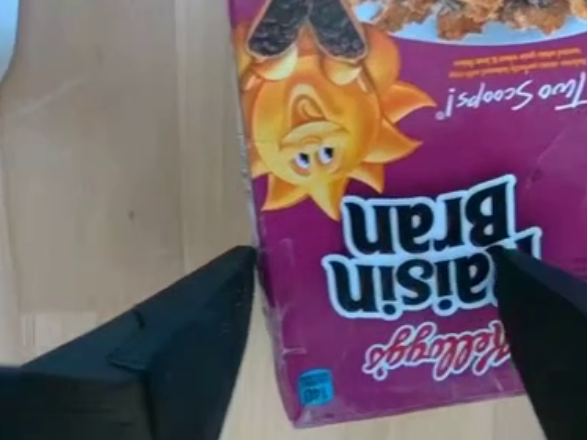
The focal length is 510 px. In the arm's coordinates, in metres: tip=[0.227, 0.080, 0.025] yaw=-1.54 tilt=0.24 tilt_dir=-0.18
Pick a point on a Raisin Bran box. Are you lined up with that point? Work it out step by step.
Raisin Bran box: pixel (413, 18)
Going straight down, the gripper lands at: (373, 269)
Error right in the picture ~ 0.006 m
Error up in the picture ~ 0.050 m
Picture right, in the arm's axes = (cos(yaw), sin(yaw)) = (cos(-1.54), sin(-1.54)) = (0.031, -1.000)
Picture up, in the arm's axes = (-sin(yaw), cos(yaw)) = (1.000, 0.031)
Move = error right * picture right + error up * picture up = 0.006 * (0.031, -1.000) + 0.050 * (1.000, 0.031) = (0.050, -0.004) m
Target = tip + move = (0.227, 0.080) + (0.050, -0.004) = (0.277, 0.076) m
Distance to move = sqrt(0.050**2 + (-0.004)**2) = 0.050 m
Lined up (within 0.02 m)? 0.050 >= 0.02, so no
